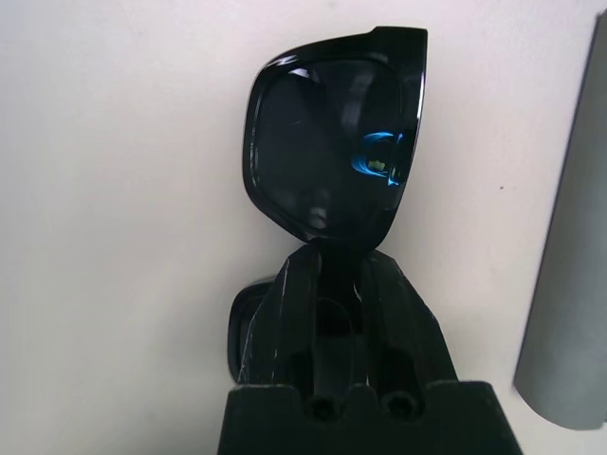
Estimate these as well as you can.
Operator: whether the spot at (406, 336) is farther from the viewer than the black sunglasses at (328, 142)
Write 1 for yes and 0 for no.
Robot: 0
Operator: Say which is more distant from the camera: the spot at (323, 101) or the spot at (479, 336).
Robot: The spot at (479, 336).
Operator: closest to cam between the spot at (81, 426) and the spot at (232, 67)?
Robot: The spot at (232, 67).
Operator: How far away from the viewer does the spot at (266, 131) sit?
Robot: About 0.111 m.
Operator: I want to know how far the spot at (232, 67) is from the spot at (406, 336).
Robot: About 0.090 m.
